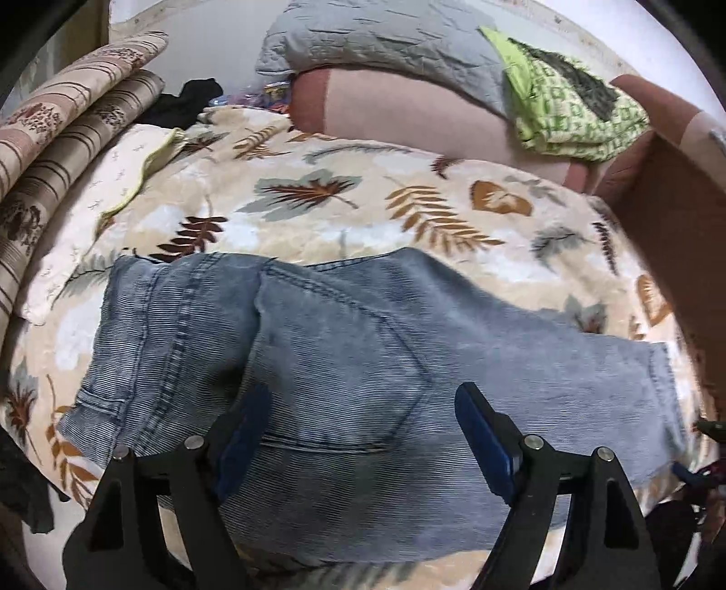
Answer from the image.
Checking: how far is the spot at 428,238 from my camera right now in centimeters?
~29.9 cm.
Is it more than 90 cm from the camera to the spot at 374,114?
No.
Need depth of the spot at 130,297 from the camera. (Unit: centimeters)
~14.9 cm.
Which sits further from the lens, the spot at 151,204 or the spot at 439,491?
The spot at 151,204.
